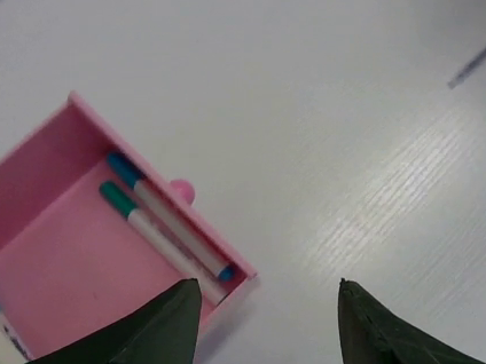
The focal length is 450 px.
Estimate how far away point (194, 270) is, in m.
0.30
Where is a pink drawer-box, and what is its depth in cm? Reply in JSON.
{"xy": [63, 263], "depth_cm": 30.6}
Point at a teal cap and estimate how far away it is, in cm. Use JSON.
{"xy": [111, 190], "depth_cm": 30.7}
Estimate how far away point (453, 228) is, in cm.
38.7
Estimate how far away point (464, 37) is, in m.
0.42
